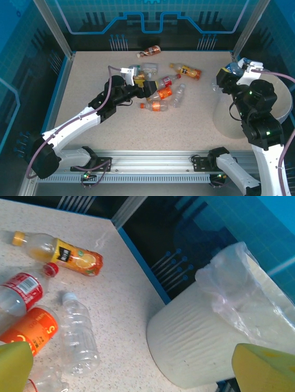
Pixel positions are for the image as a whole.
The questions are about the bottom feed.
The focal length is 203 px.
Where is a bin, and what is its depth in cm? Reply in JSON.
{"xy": [207, 341], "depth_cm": 40.7}
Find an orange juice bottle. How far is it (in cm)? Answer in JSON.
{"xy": [66, 256], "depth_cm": 45.8}
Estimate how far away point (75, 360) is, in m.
0.329
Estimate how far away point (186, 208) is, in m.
0.699
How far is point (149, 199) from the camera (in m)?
0.781
